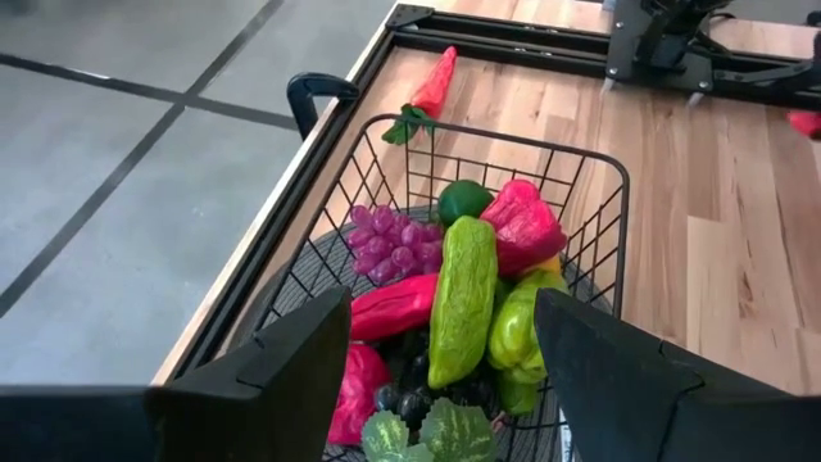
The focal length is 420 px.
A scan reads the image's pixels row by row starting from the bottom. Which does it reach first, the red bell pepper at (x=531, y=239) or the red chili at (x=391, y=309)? the red chili
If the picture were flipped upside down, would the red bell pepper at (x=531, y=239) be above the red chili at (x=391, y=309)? no
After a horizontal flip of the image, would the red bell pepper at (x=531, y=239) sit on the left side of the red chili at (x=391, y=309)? yes
